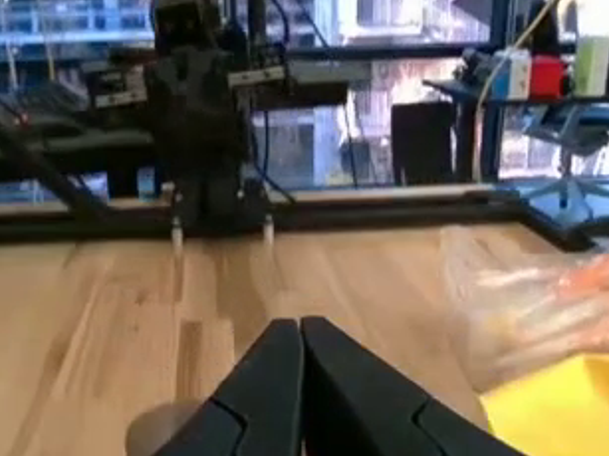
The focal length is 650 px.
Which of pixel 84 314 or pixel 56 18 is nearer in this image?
pixel 84 314

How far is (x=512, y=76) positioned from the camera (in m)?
2.429

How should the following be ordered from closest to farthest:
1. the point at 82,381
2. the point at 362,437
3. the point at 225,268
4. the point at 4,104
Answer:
the point at 362,437, the point at 82,381, the point at 225,268, the point at 4,104

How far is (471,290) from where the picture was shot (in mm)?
508

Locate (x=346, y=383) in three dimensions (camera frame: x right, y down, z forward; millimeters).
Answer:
(5, 19, 78)

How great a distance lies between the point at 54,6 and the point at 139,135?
2963 mm

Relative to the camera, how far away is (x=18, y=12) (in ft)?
11.554

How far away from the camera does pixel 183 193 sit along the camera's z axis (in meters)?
0.782

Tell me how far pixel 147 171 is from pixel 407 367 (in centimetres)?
71.8

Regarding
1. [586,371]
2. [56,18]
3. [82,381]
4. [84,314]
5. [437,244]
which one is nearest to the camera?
[586,371]

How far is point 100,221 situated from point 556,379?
0.526 meters

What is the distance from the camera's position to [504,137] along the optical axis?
376.7 centimetres

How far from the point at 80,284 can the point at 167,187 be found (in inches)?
11.98

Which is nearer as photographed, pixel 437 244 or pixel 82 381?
pixel 82 381

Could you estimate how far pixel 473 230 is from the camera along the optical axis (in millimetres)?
784

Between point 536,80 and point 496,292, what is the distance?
214.3 cm

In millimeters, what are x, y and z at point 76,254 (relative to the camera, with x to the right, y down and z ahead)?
(-256, 30, 699)

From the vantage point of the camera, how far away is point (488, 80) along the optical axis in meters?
2.486

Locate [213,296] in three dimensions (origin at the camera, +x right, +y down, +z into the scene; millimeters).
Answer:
(-87, 64, 600)

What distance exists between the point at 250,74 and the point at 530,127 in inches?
129.85

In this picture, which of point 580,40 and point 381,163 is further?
point 381,163

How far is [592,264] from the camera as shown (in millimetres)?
488

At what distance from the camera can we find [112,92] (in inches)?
22.55
